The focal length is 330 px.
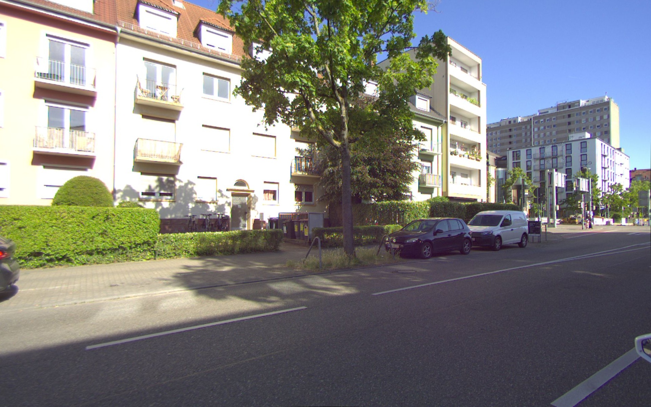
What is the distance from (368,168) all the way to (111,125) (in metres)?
14.4

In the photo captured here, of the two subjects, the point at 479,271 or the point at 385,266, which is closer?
the point at 479,271

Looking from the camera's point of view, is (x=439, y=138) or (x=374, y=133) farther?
(x=439, y=138)

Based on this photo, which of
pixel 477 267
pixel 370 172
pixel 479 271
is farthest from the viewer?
pixel 370 172

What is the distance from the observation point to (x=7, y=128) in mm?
14704

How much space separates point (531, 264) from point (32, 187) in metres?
20.3

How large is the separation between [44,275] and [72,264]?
182cm

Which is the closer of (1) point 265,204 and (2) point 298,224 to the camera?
(2) point 298,224

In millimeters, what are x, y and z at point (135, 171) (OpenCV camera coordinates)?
(-10120, -1764, 17530)

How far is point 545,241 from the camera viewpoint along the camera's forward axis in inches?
752

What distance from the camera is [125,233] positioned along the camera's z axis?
34.7ft

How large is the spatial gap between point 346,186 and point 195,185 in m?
11.9

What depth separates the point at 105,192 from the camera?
1506cm

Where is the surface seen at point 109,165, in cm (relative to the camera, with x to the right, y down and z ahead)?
(-1106, -198, 1692)

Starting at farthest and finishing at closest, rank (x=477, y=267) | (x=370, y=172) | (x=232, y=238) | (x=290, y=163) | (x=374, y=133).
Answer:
(x=290, y=163), (x=370, y=172), (x=232, y=238), (x=374, y=133), (x=477, y=267)

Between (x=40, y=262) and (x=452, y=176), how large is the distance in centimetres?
3406

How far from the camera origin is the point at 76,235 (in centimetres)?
999

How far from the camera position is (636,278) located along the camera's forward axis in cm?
744

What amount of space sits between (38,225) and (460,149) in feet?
119

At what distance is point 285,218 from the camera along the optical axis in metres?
17.9

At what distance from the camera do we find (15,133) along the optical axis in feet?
48.7

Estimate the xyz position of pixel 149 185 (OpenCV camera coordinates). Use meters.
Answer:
(-9.67, -1.07, 18.08)

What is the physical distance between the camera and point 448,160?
1277 inches
